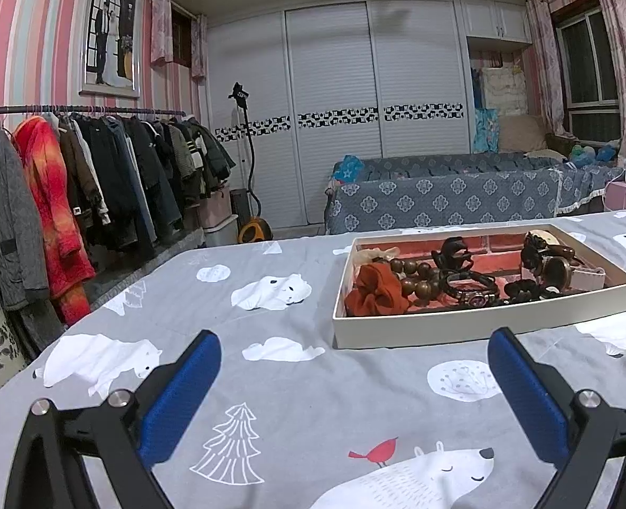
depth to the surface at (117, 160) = 1.42 m
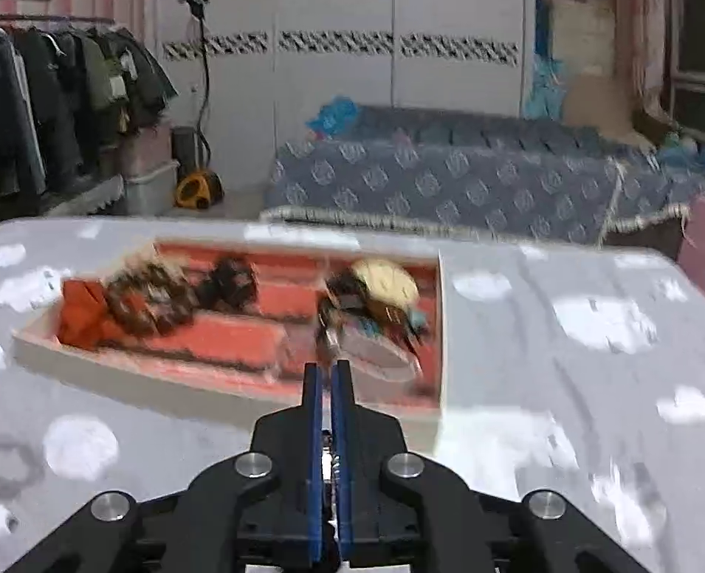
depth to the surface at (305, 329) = 0.38 m
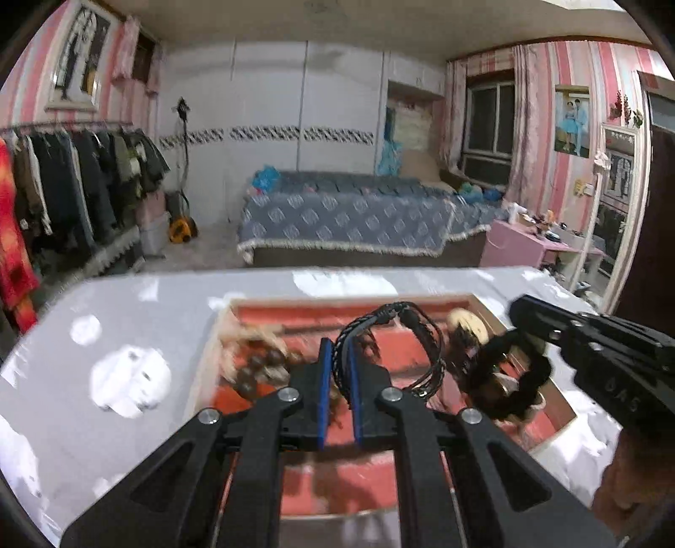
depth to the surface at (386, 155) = 3.19 m
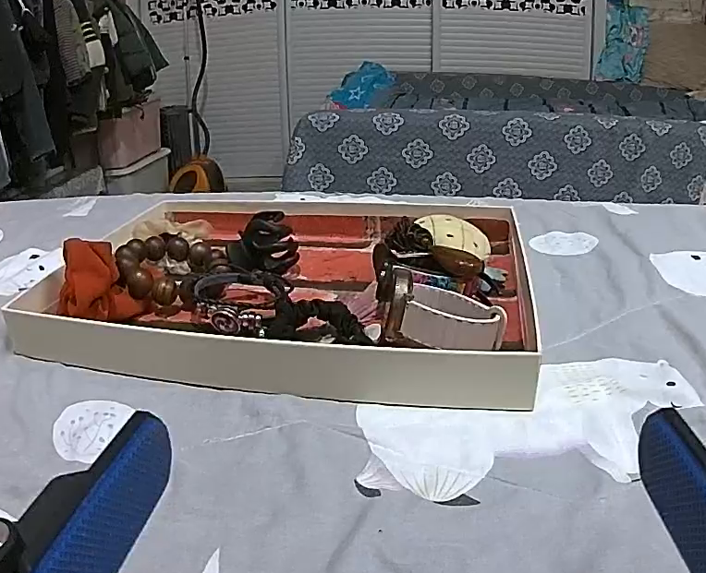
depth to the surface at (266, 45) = 3.35 m
